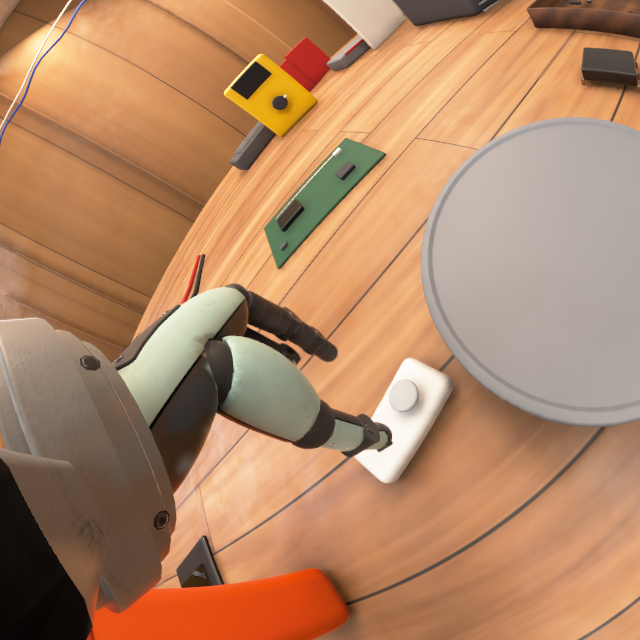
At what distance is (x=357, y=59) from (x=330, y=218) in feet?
2.145

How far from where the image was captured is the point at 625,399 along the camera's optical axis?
0.061 metres

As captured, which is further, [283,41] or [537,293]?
[283,41]

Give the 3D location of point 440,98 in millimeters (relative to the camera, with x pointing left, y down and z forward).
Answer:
(-153, -281, 277)

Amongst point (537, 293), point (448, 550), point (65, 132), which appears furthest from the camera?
point (65, 132)

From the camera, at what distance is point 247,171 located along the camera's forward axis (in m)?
0.757

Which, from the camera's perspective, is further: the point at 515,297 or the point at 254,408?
the point at 515,297

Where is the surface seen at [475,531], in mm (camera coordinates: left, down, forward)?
(-87, 118, 118)

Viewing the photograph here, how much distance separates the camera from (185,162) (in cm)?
115.8

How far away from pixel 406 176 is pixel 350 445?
0.267 m

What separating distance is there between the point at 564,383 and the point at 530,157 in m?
0.125

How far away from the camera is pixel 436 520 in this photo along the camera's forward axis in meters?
0.137

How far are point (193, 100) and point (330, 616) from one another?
1.592 meters

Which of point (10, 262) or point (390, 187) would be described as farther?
point (10, 262)

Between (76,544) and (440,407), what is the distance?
0.580 ft

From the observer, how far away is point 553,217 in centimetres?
10.3

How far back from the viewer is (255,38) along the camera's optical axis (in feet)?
2.966

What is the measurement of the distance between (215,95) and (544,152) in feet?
4.732

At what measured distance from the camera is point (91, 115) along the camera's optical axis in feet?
2.672

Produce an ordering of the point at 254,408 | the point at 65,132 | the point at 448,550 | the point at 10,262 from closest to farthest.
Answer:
1. the point at 254,408
2. the point at 448,550
3. the point at 65,132
4. the point at 10,262

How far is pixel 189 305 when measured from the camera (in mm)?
88

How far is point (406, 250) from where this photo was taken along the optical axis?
23.6 cm

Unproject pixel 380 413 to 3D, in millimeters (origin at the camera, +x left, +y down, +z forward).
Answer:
(-39, 60, 179)
